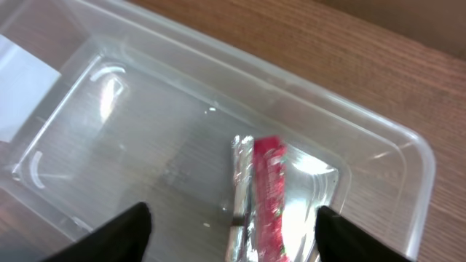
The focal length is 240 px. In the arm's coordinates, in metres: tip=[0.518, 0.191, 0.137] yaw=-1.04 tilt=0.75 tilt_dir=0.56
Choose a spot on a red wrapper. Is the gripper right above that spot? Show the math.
Red wrapper: at (269, 146)
Spot straight below the gripper: (235, 208)
Offset right in the image ~ 0.028 m
Offset up in the image ~ 0.050 m
Image right, in the arm's axes = (cos(yaw), sin(yaw)) = (cos(-1.04), sin(-1.04)) = (0.506, -0.862)
Image up, in the arm's axes = (-sin(yaw), cos(yaw)) = (0.862, 0.506)
Move = offset right * image right + offset up * image up = 0.028 * (0.506, -0.862) + 0.050 * (0.862, 0.506) = (0.057, 0.001) m
New position = tip + move = (0.518, 0.191) + (0.057, 0.001) = (0.575, 0.192) m
Distance to move = sqrt(0.057**2 + 0.001**2) = 0.057 m
Lined up (within 0.02 m)? 0.057 >= 0.02, so no
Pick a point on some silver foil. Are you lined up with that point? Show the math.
Silver foil: at (243, 142)
Spot straight below the gripper: (235, 208)
Offset right in the image ~ 0.006 m
Offset up in the image ~ 0.056 m
Image right, in the arm's axes = (cos(yaw), sin(yaw)) = (cos(-1.04), sin(-1.04)) = (0.506, -0.862)
Image up, in the arm's axes = (-sin(yaw), cos(yaw)) = (0.862, 0.506)
Move = offset right * image right + offset up * image up = 0.006 * (0.506, -0.862) + 0.056 * (0.862, 0.506) = (0.051, 0.023) m
New position = tip + move = (0.518, 0.191) + (0.051, 0.023) = (0.569, 0.214) m
Distance to move = sqrt(0.051**2 + 0.023**2) = 0.056 m
Lined up (within 0.02 m)? 0.056 >= 0.02, so no
